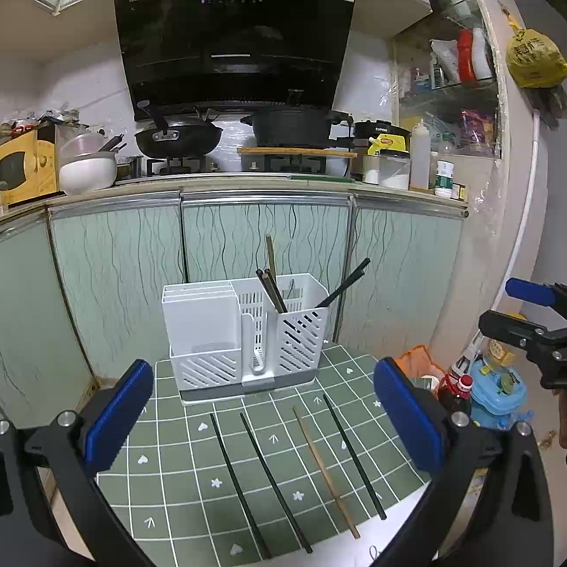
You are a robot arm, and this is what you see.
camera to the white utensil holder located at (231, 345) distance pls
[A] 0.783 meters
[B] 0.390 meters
B
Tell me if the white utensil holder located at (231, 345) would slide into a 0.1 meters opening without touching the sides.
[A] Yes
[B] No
B
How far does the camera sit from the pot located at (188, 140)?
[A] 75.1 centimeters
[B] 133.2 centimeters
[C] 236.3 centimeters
A
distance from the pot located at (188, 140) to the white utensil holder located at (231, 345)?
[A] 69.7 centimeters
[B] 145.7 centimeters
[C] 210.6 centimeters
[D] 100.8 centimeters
A
